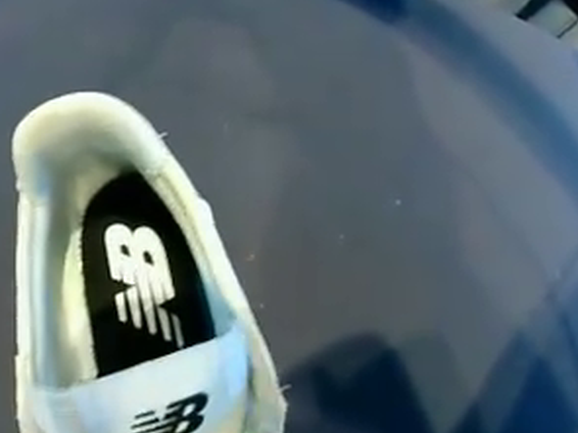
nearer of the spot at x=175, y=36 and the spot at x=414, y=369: the spot at x=414, y=369
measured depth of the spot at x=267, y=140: 26.4 centimetres
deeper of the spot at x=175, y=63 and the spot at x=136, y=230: the spot at x=175, y=63
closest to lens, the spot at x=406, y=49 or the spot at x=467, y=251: the spot at x=467, y=251
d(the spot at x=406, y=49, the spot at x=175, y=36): 19.1 centimetres
